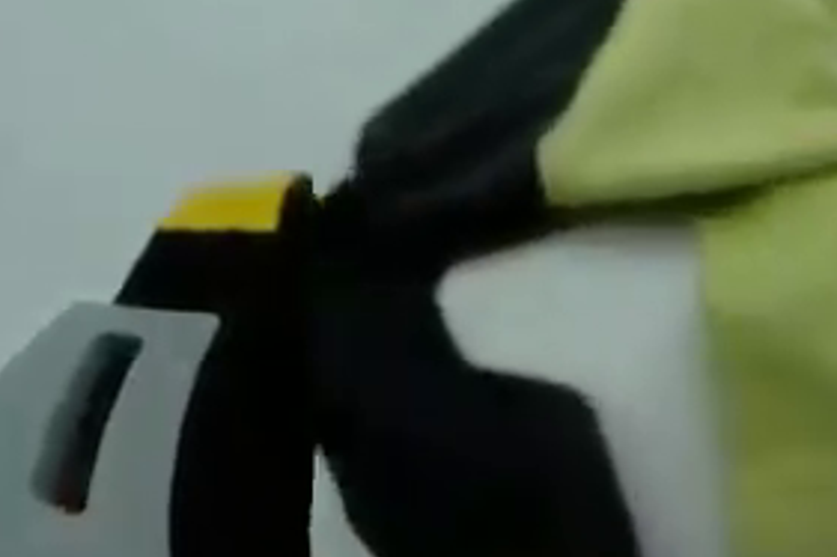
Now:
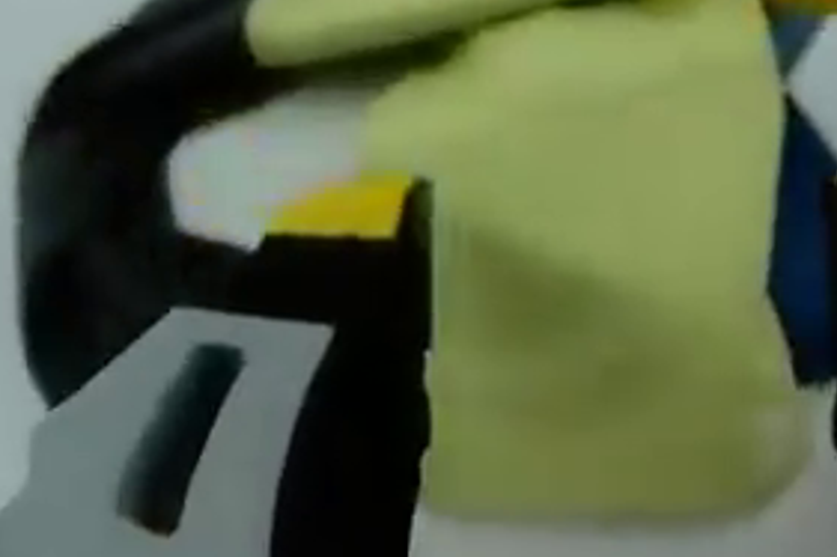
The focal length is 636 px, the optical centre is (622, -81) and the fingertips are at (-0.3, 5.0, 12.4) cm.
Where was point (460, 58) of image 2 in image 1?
[767, 210]
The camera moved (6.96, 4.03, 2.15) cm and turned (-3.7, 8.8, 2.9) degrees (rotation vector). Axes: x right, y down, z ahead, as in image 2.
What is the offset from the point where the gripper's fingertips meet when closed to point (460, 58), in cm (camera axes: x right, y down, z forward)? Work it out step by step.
Same point in image 1: (767, 210)
Lens distortion: too large to triangulate
Depth by eye ~ 17.7 cm
Right of the camera ~ -4.7 cm
Down from the camera ~ 4.0 cm
Offset = (right, down, depth) - fingertips = (-4.7, 4.0, 17.7) - (-0.3, 5.0, 12.4) = (-4.4, -1.0, 5.3) cm
Would closing now pinch that exact spot? no
